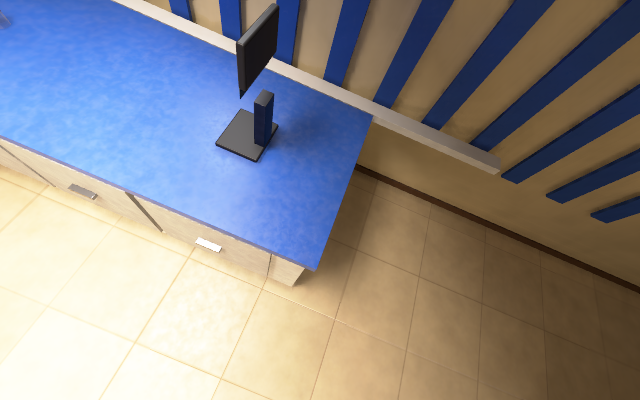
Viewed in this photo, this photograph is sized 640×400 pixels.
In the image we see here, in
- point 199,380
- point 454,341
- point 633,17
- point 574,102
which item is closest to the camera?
point 633,17

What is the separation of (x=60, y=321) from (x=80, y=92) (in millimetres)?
1418

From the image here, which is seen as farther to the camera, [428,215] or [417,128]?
[428,215]

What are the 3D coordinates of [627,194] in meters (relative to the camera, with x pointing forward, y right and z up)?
(1.923, 2.176, 0.039)

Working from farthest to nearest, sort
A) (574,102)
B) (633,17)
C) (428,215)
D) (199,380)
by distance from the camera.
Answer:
(428,215), (199,380), (574,102), (633,17)

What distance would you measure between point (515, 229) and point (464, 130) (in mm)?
1372

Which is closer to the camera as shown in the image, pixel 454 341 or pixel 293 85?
pixel 293 85

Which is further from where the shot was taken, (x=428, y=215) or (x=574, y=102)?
(x=428, y=215)

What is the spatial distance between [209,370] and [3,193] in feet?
6.462

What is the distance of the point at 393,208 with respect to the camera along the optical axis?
8.590ft

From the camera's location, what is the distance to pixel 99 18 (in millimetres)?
1733

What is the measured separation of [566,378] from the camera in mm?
2238

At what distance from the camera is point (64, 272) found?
72.47 inches

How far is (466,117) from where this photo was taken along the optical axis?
1.864 m

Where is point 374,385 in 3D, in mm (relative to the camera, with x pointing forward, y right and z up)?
(1928, 387, -1316)

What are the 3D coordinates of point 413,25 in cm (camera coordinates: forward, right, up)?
(146.4, 50.4, 94.0)

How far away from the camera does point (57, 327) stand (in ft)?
5.598

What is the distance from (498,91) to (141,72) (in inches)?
84.57

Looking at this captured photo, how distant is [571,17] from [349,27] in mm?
1062

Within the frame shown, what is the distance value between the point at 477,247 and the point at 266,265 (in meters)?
2.076

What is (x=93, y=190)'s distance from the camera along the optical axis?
5.347 ft

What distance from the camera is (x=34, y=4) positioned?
1.674 m

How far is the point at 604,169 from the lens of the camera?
176.4 centimetres
